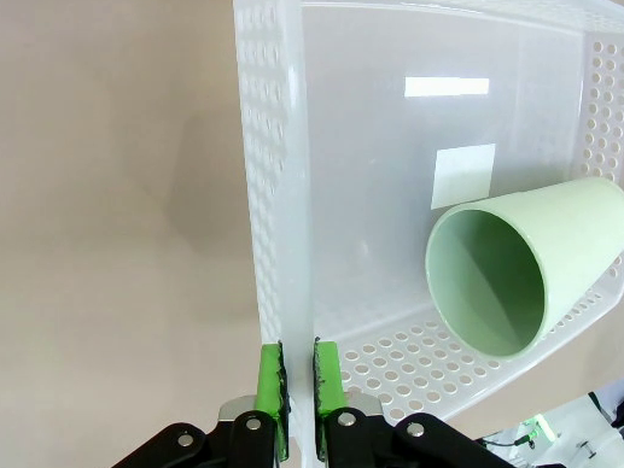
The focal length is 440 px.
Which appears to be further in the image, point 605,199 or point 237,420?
point 605,199

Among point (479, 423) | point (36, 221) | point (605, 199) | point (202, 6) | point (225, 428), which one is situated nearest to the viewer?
point (225, 428)

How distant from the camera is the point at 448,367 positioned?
0.231m

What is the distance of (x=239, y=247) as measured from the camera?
0.840 feet

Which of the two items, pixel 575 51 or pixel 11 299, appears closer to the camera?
pixel 11 299

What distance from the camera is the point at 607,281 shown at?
28.8 cm

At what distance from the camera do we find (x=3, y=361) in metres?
0.245

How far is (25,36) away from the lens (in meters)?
0.172

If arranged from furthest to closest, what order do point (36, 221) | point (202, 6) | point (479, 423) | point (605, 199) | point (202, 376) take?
point (479, 423) > point (202, 376) > point (605, 199) > point (36, 221) > point (202, 6)

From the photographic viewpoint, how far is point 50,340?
248mm

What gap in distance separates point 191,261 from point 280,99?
0.533ft

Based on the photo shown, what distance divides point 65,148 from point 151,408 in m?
0.199

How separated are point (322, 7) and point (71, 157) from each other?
149 millimetres

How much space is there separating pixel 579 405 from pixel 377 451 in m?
0.779

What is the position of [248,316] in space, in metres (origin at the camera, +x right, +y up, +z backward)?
(-0.041, -0.054, -0.279)

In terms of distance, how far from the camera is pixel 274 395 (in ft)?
0.372

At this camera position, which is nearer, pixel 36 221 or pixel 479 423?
pixel 36 221

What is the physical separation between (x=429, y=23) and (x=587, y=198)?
14.1cm

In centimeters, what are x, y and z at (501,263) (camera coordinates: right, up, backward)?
(12.0, -1.8, -26.0)

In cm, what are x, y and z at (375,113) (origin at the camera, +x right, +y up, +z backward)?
(3.2, 5.9, -20.9)

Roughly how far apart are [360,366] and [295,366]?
0.350ft

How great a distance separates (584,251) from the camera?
20.6 cm

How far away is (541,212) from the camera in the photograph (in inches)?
8.06
